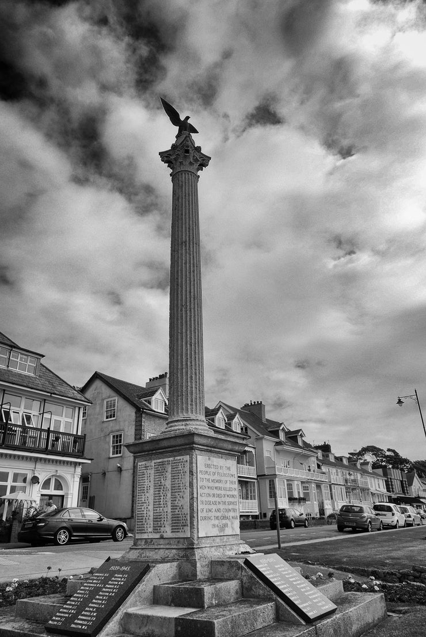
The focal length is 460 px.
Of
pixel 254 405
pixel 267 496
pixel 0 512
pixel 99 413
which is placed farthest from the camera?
pixel 254 405

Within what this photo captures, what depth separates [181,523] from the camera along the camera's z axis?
269 inches

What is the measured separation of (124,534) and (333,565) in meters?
11.5

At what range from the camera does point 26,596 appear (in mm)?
7199

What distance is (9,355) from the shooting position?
26.8m

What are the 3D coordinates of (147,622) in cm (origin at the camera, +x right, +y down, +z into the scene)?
(-70, 326, 497)

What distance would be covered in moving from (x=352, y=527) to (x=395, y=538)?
18.4ft

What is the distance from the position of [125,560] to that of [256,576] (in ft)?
7.31

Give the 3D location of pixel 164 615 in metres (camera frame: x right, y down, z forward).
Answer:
(-0.51, 3.14, 4.91)

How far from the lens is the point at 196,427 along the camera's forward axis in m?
7.86

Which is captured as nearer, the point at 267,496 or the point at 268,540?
the point at 268,540

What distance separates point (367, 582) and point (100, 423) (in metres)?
26.4

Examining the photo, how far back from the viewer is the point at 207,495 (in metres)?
7.14

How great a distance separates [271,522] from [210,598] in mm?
28093

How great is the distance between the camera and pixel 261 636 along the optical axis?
15.4ft

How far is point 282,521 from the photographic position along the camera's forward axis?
31.1 m

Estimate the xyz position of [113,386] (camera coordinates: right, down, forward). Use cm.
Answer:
(-693, 471, 3216)

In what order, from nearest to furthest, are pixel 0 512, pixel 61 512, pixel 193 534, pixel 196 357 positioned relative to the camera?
pixel 193 534 < pixel 196 357 < pixel 61 512 < pixel 0 512

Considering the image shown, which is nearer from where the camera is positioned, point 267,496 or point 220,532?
point 220,532

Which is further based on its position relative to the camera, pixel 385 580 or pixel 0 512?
pixel 0 512

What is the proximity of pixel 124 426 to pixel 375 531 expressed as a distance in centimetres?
1648

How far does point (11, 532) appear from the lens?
1922 centimetres

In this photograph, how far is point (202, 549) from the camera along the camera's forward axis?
6621 millimetres
